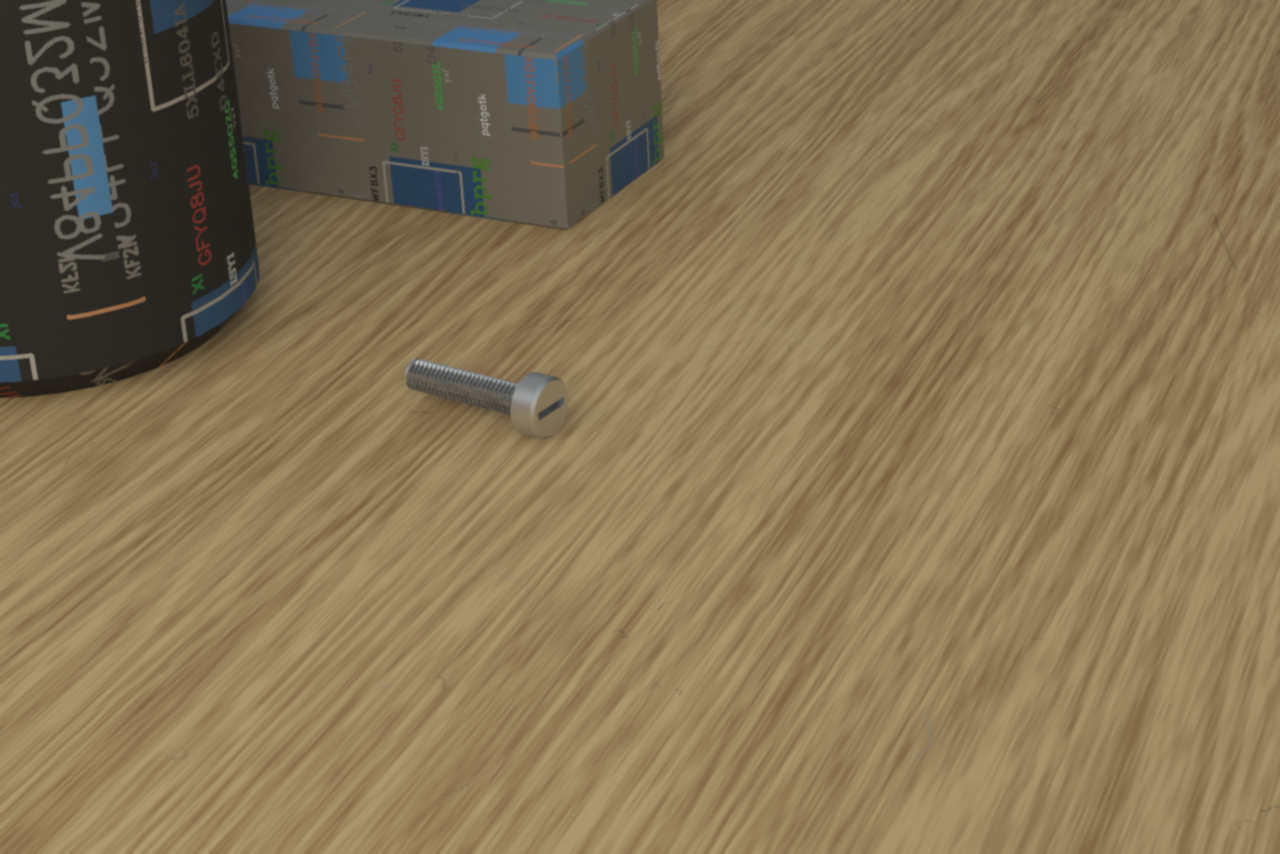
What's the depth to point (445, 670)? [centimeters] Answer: 37.5 cm.
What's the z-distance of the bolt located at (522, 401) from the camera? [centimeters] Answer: 43.7 cm.
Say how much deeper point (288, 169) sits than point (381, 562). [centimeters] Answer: 15.4 cm.
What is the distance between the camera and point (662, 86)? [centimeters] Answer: 61.6 cm.
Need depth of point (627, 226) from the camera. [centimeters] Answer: 53.3 cm.
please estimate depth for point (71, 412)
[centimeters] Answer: 46.3 cm.
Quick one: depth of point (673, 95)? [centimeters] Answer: 60.9 cm.
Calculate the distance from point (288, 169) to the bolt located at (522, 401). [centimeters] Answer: 14.5 cm.
